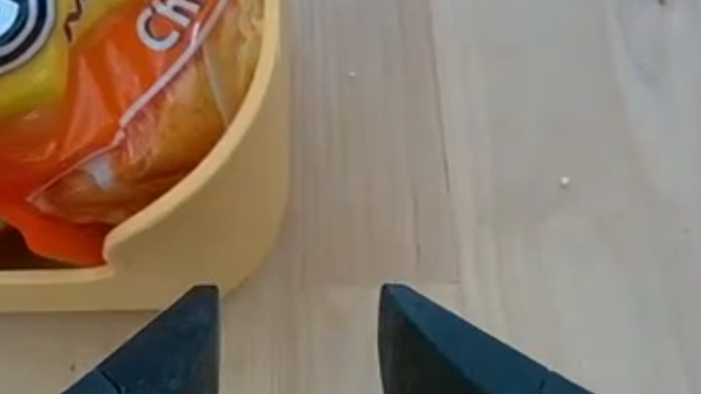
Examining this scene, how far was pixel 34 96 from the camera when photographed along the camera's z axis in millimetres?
112

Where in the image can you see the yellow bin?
(184, 261)

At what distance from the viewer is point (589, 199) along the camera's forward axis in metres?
0.18

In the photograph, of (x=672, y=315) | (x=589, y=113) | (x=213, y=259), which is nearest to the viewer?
(x=213, y=259)

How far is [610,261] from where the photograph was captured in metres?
0.18

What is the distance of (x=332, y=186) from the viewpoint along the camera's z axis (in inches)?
7.57

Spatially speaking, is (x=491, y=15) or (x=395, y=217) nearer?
(x=395, y=217)

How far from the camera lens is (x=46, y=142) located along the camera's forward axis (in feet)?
0.39

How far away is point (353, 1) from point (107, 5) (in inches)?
4.39

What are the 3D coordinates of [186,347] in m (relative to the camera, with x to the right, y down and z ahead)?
(-0.020, 0.018, 0.079)

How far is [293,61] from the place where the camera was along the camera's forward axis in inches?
8.41

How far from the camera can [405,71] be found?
20.8cm

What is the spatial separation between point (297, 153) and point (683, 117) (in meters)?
0.10

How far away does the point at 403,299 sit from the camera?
102 mm

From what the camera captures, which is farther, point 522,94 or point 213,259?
point 522,94

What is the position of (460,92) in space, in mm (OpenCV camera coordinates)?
(30, -30, 203)

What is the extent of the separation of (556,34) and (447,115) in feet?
0.14

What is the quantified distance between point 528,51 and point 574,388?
0.15 m
